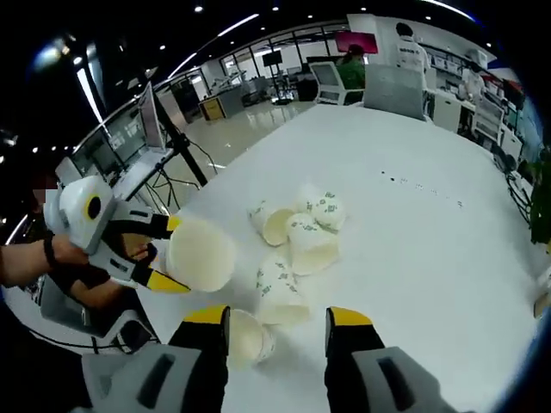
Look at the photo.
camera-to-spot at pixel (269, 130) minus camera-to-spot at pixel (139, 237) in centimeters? 246.8 cm.
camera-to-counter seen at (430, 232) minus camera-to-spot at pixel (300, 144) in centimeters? -32.0 cm.
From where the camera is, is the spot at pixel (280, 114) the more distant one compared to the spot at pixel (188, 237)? Yes.
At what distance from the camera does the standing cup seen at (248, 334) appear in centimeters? 16.5 cm.
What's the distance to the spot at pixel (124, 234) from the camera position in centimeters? 18.2 cm.
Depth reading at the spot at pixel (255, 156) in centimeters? 59.9 cm.
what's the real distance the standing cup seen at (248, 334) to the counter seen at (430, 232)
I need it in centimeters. 36.1 cm.
